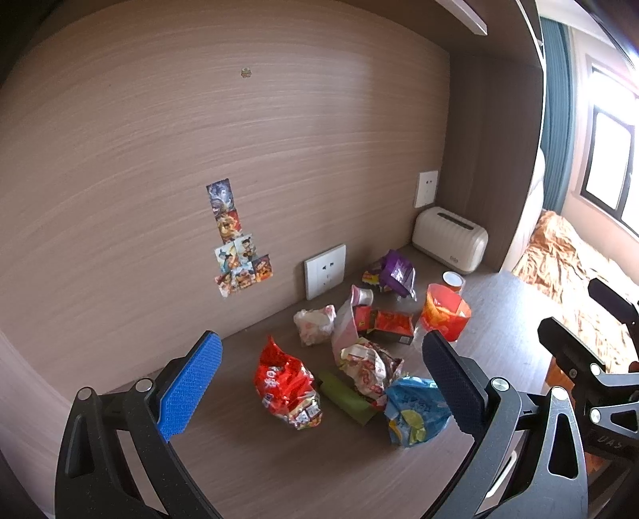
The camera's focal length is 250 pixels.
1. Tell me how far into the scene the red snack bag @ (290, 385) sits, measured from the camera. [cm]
26.5 cm or so.
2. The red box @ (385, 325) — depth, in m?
The camera is 0.347 m from the red box @ (385, 325).
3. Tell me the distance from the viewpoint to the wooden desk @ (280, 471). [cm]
About 21.1 cm from the camera.
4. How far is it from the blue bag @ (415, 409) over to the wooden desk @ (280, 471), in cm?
Just about 17.3 cm.
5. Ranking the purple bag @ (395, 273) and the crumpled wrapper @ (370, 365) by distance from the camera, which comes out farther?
Farther: the purple bag
